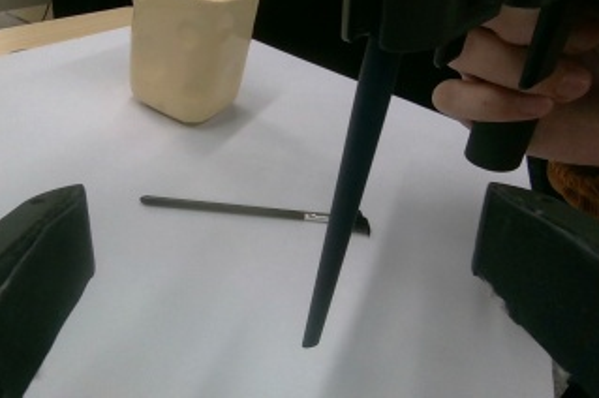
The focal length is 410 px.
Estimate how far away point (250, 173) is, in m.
0.321
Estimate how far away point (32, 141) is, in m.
0.298
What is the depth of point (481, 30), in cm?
15.9
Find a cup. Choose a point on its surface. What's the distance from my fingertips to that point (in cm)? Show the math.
Where the fingertips would meet: pixel (275, 200), depth ≈ 11.4 cm
Cup: pixel (194, 6), depth ≈ 29.3 cm
Ahead = object depth − fingertip depth = 29.3 − 11.4 = 17.9 cm
Right of the fingertips ≈ -4.3 cm
Down from the fingertips ≈ -12.8 cm
Distance = √(ahead² + right² + down²) = √(17.9² + (-4.3)² + (-12.8)²) = 22.4 cm
